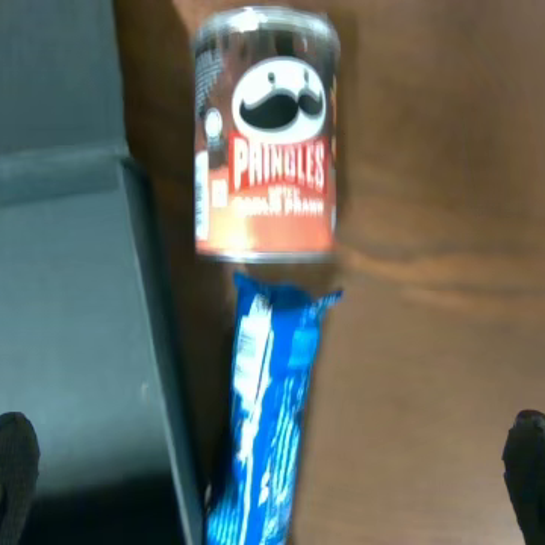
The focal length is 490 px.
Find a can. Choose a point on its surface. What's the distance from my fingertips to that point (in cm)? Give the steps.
Where the fingertips would meet: pixel (262, 450), depth: about 9.5 cm
Can: pixel (265, 47), depth: about 20.0 cm
Forward = object depth - fingertip depth = 20.0 - 9.5 = 10.5 cm
Right of the fingertips: about 0.1 cm
Down from the fingertips: about -12.6 cm
Straight-line distance = sqrt(forward^2 + right^2 + down^2) = sqrt(10.5^2 + 0.1^2 + (-12.6)^2) = 16.4 cm
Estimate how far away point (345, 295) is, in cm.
28.0
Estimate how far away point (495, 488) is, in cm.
30.0
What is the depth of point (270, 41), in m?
0.200
